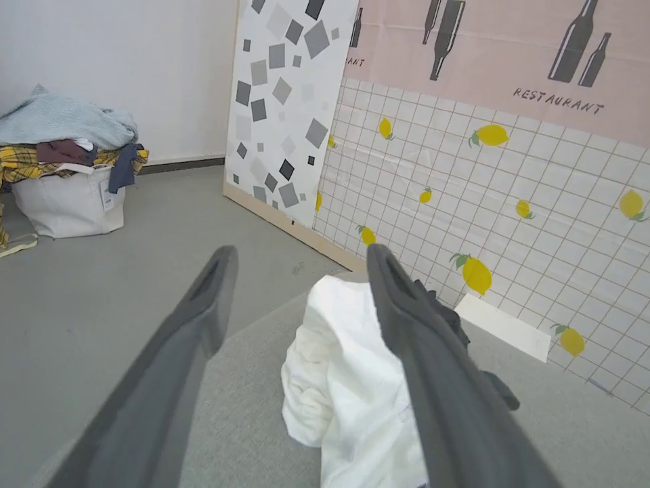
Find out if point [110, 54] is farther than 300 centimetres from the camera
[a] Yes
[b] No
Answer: b
